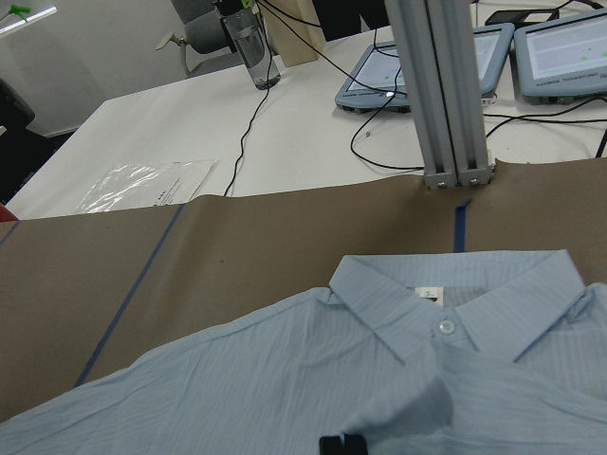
pixel <358, 173>-pixel <31, 400> closer to camera: pixel <31, 400>
real distance pixel <333, 51> to pixel <582, 20> (cm): 54.0
distance camera to pixel <474, 306> (cm): 37.8
lens-to-pixel <333, 51> distance (cm): 109.0
pixel <408, 336> depth estimate (cm): 38.0
distance from camera to pixel <582, 20> (cm): 73.8
